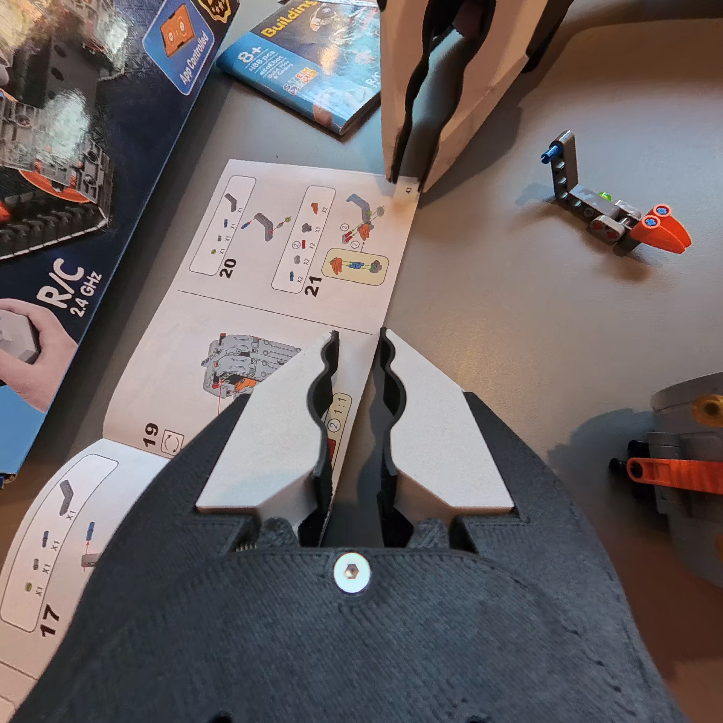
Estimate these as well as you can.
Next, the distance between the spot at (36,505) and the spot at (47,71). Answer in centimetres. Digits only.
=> 18.8
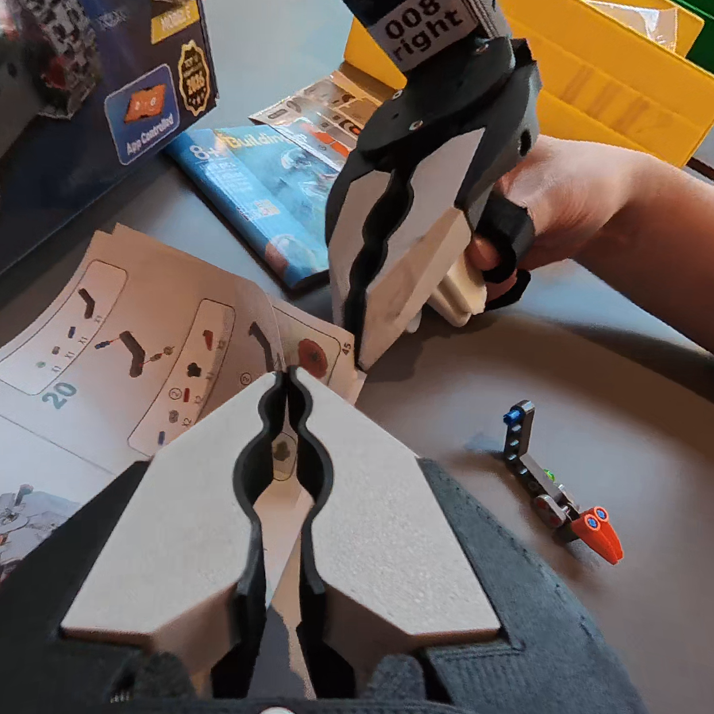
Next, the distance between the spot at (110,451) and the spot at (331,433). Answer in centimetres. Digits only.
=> 9.6
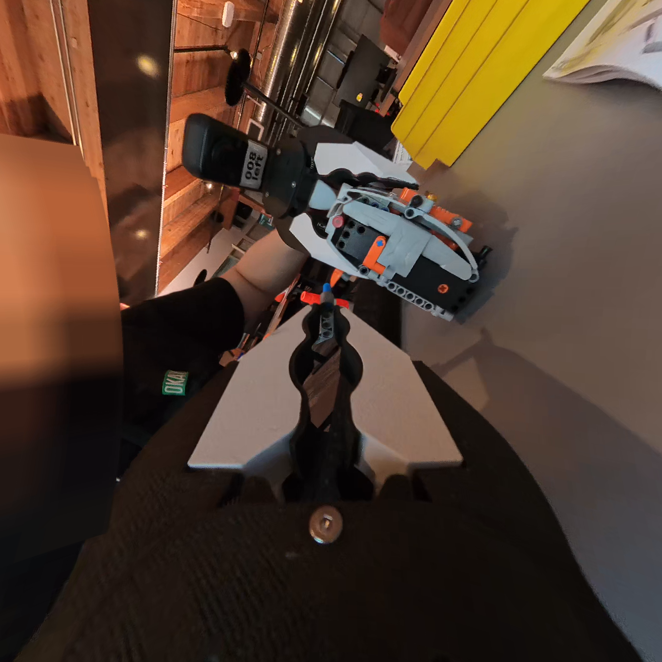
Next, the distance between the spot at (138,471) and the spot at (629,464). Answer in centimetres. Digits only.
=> 15.7
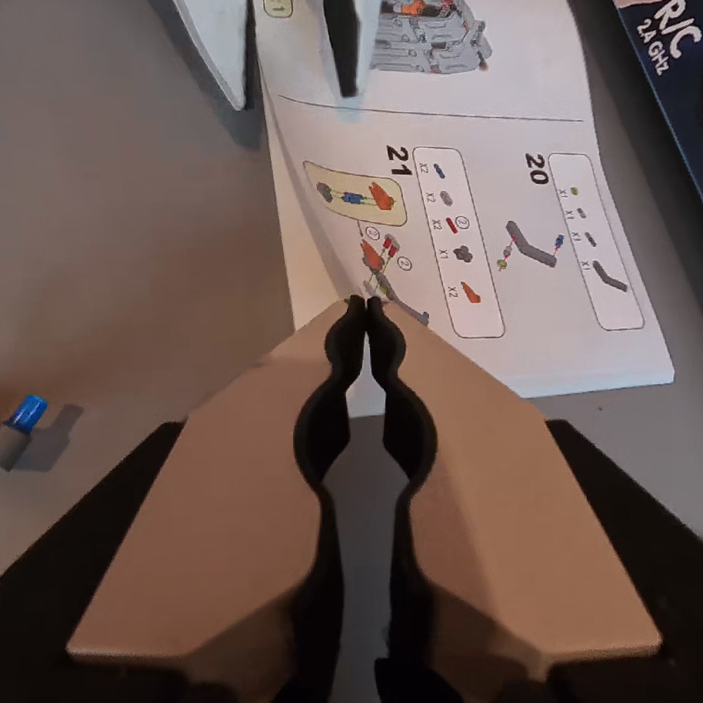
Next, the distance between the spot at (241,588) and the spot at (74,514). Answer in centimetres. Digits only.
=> 2.6
